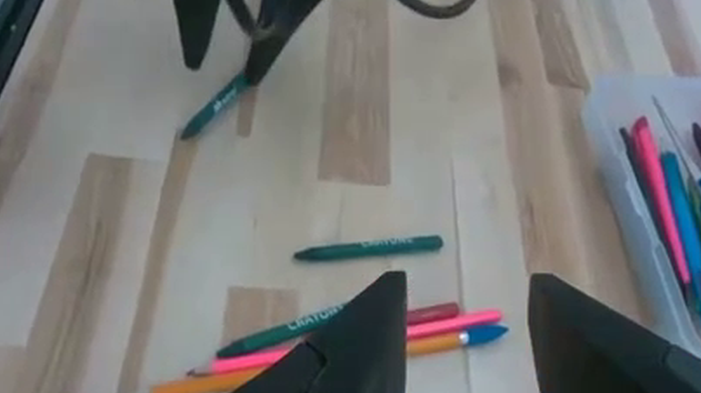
The distance separating the pink pen at (x=427, y=329) from the fingertips is 8.3 inches.
